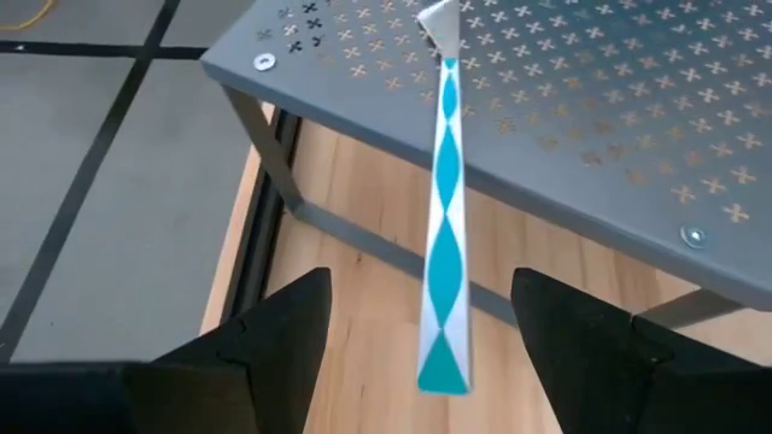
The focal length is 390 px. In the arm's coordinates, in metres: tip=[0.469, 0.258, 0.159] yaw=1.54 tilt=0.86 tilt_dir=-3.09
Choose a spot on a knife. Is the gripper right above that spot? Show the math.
Knife: at (445, 242)
Spot straight below the gripper: (425, 288)
Offset right in the image ≈ 0.007 m
Offset up in the image ≈ 0.013 m
Image right, in the arm's axes = (cos(yaw), sin(yaw)) = (cos(1.54), sin(1.54)) = (0.031, 1.000)
Image up, in the arm's axes = (-sin(yaw), cos(yaw)) = (-1.000, 0.031)
Move = offset right × image right + offset up × image up = 0.007 × (0.031, 1.000) + 0.013 × (-1.000, 0.031) = (-0.013, 0.007) m
Target = tip + move = (0.469, 0.258) + (-0.013, 0.007) = (0.456, 0.265) m
Distance to move = √((-0.013)² + 0.007²) = 0.015 m
Lined up (within 0.02 m)? 0.015 < 0.02, so yes
